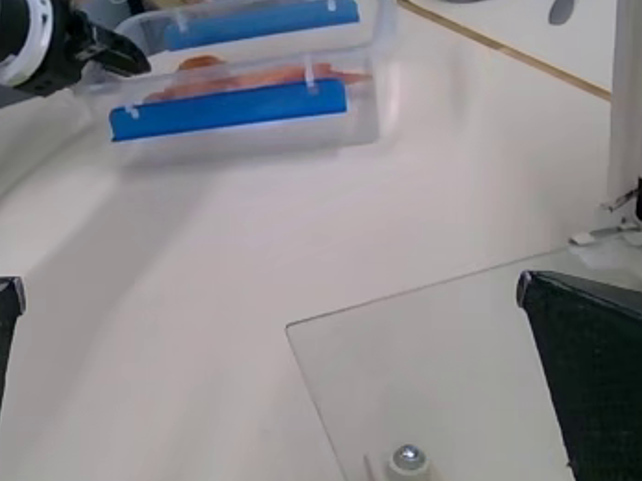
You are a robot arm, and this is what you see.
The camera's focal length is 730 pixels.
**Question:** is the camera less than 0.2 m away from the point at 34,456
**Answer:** no

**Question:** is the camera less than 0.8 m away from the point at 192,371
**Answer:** yes

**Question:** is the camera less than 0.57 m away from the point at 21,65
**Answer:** yes

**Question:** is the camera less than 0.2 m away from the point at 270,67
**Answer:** no

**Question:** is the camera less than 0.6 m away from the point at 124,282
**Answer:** yes

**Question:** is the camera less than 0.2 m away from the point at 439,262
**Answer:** no

